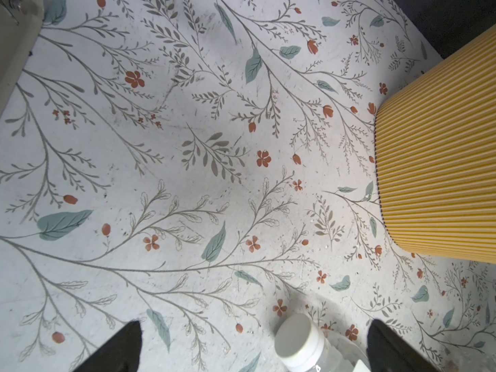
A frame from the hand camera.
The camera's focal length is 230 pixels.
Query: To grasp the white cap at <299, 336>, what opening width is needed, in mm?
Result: 37 mm
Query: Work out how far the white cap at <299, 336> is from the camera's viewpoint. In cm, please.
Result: 18.5 cm
